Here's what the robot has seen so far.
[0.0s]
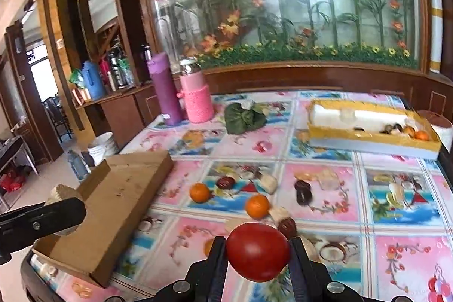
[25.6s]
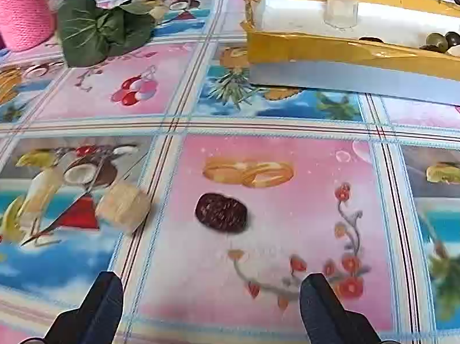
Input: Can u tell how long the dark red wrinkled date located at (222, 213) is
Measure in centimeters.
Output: I'd put the dark red wrinkled date located at (222, 213) at 3.0 cm.
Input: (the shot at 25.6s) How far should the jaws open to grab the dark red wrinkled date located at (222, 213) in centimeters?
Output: It's about 2.0 cm across.
